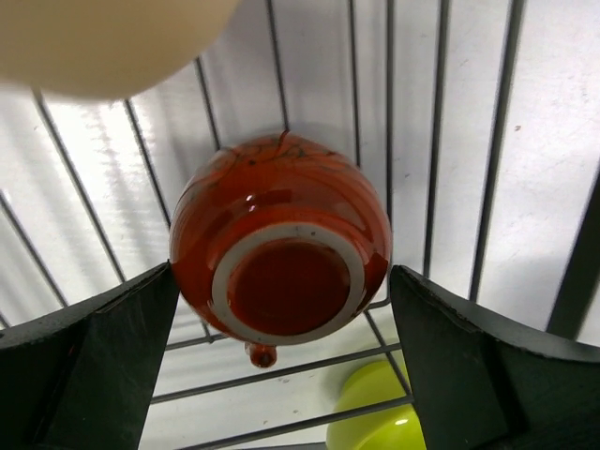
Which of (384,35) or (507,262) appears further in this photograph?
(507,262)

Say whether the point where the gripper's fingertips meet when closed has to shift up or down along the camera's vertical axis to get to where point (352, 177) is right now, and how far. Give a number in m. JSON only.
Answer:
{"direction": "up", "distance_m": 0.034}

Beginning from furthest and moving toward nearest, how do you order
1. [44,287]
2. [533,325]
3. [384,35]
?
[533,325]
[44,287]
[384,35]

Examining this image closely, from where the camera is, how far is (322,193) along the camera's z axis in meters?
0.11

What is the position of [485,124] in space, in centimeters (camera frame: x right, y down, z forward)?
(10.0, -5.6, 19.6)

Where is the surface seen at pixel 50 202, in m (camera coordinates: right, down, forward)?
(-0.121, -0.012, 0.176)

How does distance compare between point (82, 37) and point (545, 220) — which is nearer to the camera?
point (82, 37)

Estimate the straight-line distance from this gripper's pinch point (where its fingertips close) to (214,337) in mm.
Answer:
113

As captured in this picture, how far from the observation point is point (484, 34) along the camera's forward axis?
17.3 centimetres

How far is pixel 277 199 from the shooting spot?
0.11 m

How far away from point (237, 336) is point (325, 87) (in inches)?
4.65

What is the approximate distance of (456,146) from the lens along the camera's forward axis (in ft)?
0.66

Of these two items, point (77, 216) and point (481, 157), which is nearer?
point (77, 216)

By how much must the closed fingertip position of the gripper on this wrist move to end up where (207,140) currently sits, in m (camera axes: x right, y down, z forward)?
(-0.037, -0.059, 0.025)

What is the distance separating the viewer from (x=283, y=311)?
121mm

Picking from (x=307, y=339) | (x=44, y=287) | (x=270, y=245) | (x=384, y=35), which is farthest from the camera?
(x=44, y=287)

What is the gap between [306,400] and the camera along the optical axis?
0.29 m

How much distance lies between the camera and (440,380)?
9.8 cm

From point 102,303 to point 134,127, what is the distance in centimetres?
9.7

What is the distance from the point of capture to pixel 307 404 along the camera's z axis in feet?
0.95

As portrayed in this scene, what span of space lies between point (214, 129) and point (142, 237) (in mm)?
70

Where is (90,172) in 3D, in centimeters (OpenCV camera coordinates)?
(-9.9, -2.6, 17.3)

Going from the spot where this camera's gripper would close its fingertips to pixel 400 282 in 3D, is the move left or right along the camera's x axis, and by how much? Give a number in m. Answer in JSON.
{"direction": "right", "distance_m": 0.044}

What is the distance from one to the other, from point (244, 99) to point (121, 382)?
0.12 metres

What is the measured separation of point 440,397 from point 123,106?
0.17 m

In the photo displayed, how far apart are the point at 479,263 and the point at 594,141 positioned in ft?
0.32

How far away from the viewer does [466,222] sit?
0.23m
